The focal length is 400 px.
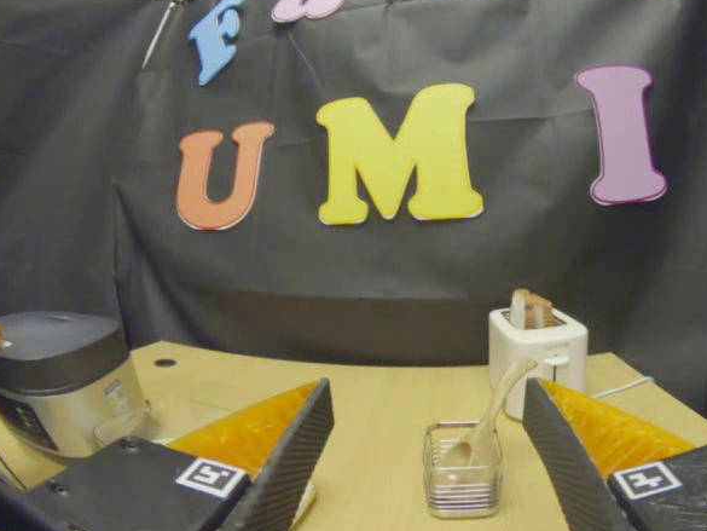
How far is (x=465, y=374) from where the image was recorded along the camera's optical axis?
2.451 ft

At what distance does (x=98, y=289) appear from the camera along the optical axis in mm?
1062

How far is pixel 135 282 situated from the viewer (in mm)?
1124

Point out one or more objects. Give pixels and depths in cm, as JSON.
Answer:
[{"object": "chopstick holder", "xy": [462, 483], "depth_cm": 30.8}, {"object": "wooden spoon", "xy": [484, 430], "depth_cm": 35.0}, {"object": "toaster", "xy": [538, 347], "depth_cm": 47.9}]

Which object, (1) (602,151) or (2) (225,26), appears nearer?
(1) (602,151)

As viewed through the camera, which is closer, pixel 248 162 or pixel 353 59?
pixel 353 59

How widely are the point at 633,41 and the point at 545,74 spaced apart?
8.64 inches

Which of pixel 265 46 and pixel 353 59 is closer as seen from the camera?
pixel 353 59

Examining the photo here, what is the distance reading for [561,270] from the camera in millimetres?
677

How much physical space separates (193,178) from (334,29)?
59.2 centimetres

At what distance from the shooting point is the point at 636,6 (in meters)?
0.504

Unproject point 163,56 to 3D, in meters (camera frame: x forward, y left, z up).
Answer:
(1.101, 0.716, 0.800)

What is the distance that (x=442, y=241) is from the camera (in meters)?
0.762

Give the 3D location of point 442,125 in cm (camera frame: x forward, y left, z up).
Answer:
(74.2, -17.4, 32.3)

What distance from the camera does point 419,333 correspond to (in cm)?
80.5

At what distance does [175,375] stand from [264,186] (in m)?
0.549

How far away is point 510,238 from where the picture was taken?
2.300ft

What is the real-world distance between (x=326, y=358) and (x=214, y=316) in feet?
1.124
